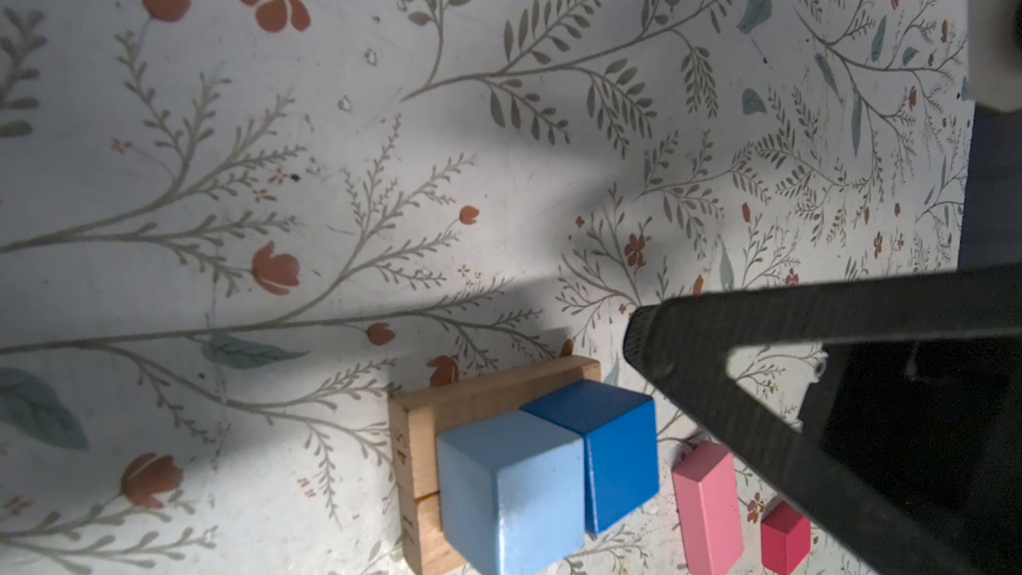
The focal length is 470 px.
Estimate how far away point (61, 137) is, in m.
0.092
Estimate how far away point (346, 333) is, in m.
0.129
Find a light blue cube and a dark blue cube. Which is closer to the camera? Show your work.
Light blue cube: at (508, 461), depth ≈ 11.3 cm
Dark blue cube: at (604, 413), depth ≈ 13.5 cm
Depths: 11.3 < 13.5
Answer: light blue cube
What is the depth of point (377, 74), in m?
0.125
